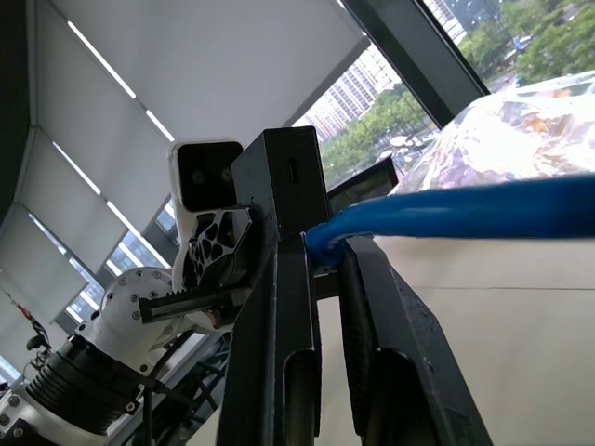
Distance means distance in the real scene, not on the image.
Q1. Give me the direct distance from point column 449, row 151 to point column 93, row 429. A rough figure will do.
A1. 45cm

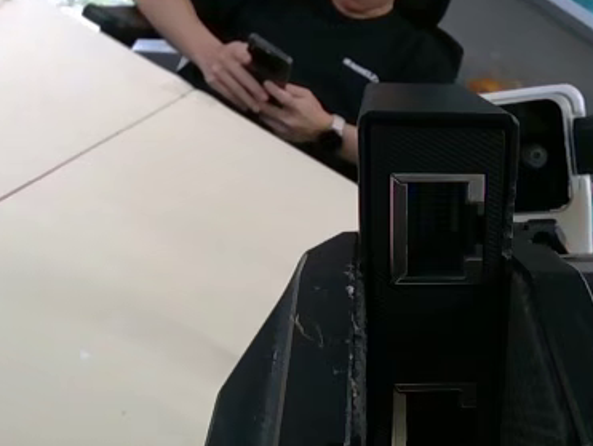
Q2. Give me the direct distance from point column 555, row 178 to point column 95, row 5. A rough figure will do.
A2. 85cm

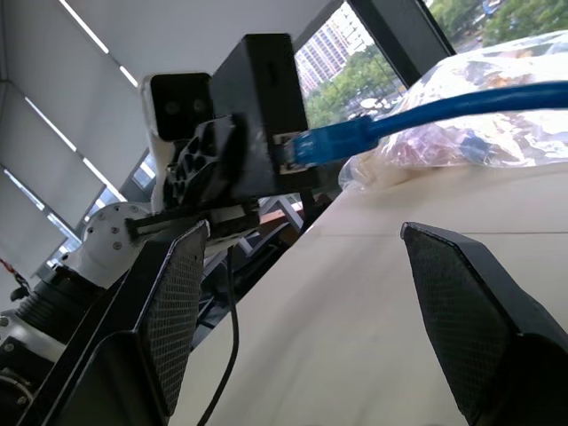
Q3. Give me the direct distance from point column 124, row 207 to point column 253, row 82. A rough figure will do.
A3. 16cm

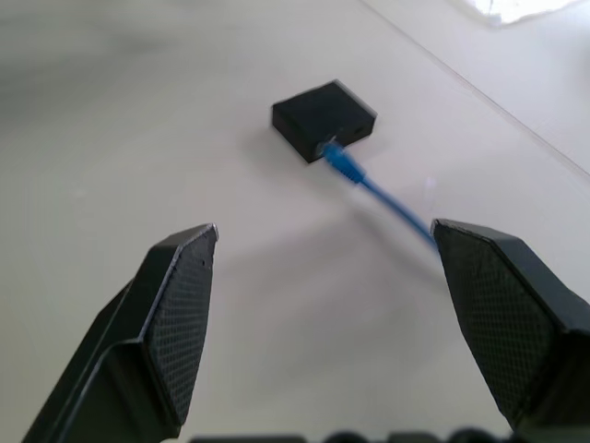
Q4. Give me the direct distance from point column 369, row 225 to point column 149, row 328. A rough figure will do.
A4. 16cm

